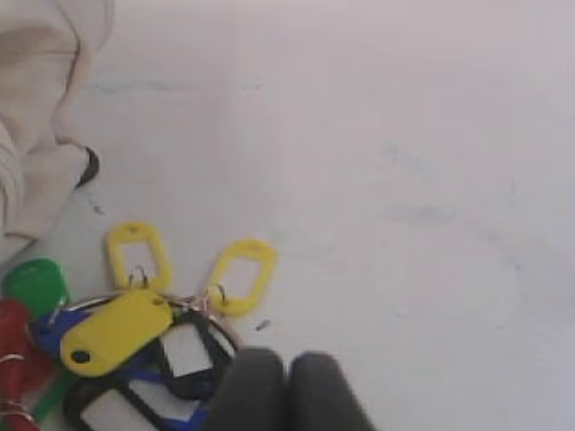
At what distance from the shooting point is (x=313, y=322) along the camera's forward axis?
0.356 metres

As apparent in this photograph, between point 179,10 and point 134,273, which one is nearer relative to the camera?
point 134,273

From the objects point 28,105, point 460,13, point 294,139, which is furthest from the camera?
point 460,13

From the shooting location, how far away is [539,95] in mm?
506

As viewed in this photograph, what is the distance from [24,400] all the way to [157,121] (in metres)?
0.185

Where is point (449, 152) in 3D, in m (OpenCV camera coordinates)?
(0.082, -0.032, 0.456)

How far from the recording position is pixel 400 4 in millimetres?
593

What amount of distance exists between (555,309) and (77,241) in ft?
0.659

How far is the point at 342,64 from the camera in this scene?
521 mm

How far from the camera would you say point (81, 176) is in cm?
40.5

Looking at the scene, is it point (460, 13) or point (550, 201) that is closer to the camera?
point (550, 201)

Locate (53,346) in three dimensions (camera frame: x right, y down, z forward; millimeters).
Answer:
(-83, 46, 321)

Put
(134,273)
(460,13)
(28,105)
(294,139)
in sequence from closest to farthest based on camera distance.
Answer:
1. (28,105)
2. (134,273)
3. (294,139)
4. (460,13)

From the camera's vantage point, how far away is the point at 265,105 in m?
0.479

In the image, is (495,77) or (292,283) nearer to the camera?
(292,283)

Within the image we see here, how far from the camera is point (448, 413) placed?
32.5 cm

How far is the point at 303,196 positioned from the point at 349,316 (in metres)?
0.079

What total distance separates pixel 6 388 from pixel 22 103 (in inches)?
3.84

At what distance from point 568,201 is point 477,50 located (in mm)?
151

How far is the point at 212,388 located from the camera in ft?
1.050

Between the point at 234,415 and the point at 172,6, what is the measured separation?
49.5 centimetres

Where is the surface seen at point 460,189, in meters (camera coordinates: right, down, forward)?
(0.083, -0.013, 0.431)

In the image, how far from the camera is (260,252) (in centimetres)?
38.5
